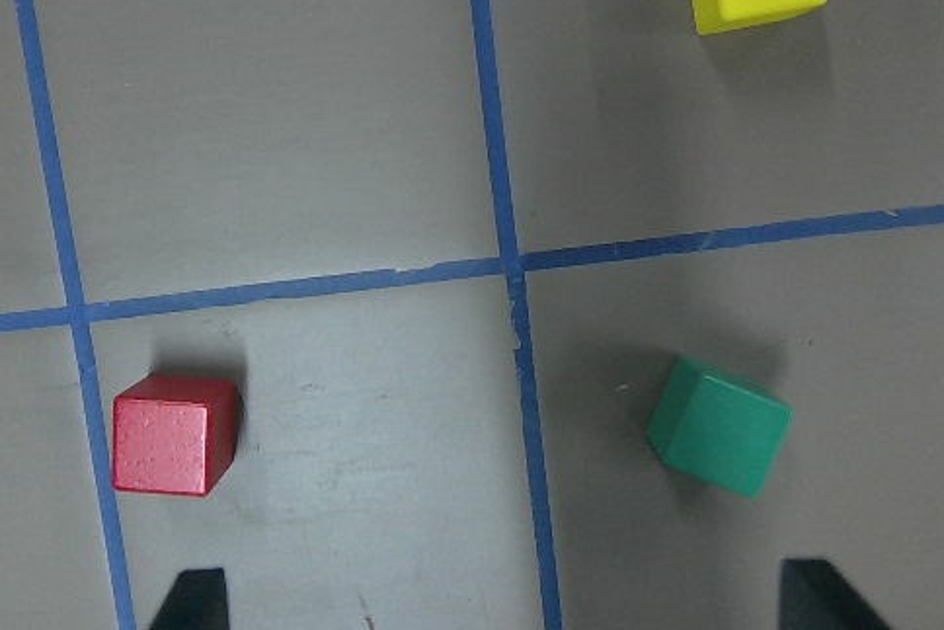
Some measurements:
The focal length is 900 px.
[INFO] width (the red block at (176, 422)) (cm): 6.4
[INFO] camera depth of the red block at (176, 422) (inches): 17.8
